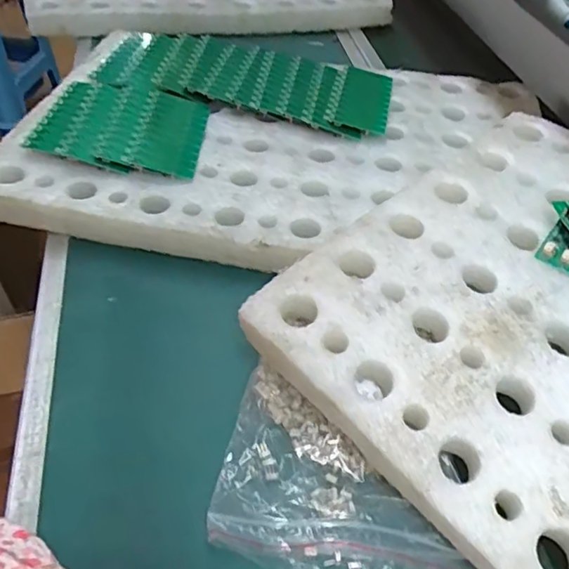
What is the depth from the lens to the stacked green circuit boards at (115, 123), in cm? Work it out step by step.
Opposite edges: (30, 131), (194, 175)
Actual size parallel to the image plane ~ 17.6 cm
Size in pixels = sqrt((194 - 30)**2 + (175 - 131)**2) = 170 px
Focal length ~ 560 px
Distance = focal length * actual size / size in pixels = 560 * 17.6 / 170 = 58.0 cm
